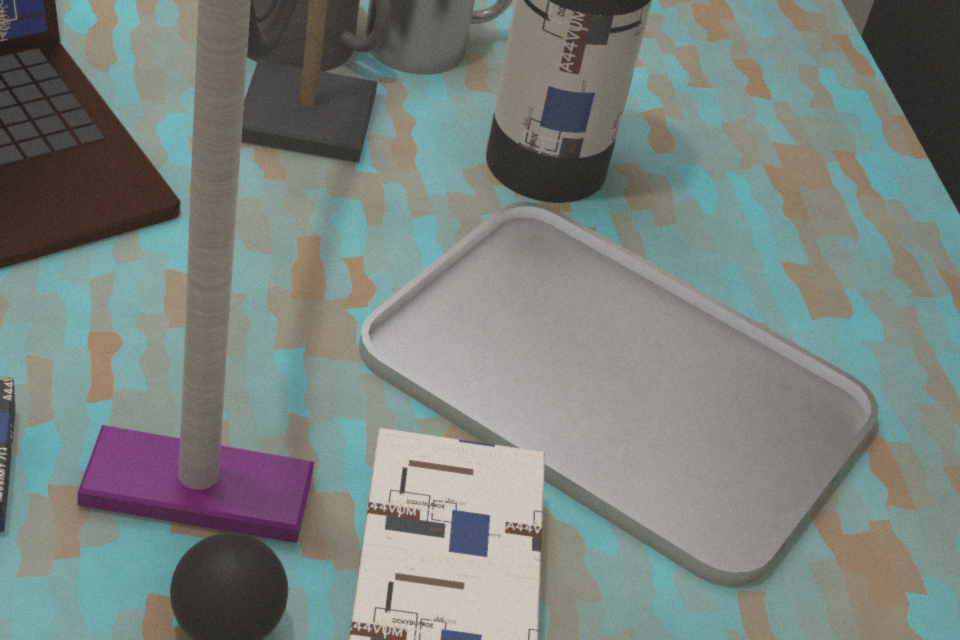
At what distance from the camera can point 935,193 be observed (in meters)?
1.235

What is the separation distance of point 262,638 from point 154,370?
0.217m

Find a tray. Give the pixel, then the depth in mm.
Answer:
[624, 388], 1031 mm

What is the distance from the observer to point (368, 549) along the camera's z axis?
86.3 centimetres

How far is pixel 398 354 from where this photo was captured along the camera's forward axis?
102.2 cm

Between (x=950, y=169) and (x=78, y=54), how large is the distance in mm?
693

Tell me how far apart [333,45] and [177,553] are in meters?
0.465

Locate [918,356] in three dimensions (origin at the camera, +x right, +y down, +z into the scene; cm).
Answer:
(29.0, 2.4, 109.9)

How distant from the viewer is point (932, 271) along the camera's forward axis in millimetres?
1167

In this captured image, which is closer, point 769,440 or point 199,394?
point 199,394

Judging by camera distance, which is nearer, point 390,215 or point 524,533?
point 524,533

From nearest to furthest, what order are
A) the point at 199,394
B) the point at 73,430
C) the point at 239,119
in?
the point at 239,119
the point at 199,394
the point at 73,430

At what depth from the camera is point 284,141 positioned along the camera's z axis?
1.148 meters

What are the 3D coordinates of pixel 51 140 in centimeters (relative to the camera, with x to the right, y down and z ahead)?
(-28.5, -11.9, 110.4)

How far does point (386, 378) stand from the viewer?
1006 mm

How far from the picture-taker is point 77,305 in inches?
39.96

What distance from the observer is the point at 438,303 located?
106.1 cm

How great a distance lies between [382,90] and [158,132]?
17.3cm
